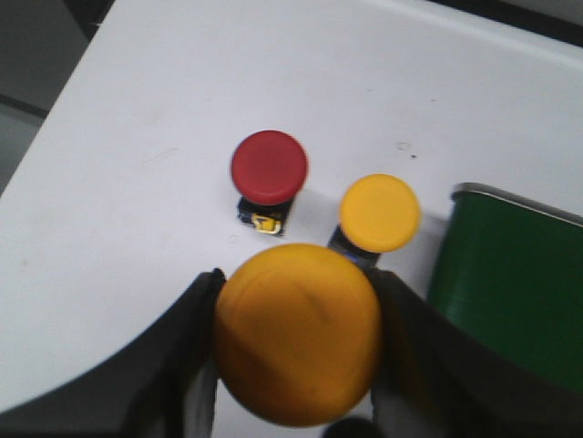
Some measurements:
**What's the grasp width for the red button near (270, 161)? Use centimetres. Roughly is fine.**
I'd estimate 4 centimetres.

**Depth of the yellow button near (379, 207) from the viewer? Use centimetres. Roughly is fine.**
21 centimetres from the camera.

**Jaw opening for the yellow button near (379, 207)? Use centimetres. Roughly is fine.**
I'd say 4 centimetres.

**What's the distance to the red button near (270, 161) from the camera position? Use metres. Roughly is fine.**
The depth is 0.22 metres.

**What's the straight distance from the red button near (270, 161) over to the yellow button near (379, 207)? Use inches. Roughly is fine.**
Roughly 2 inches.

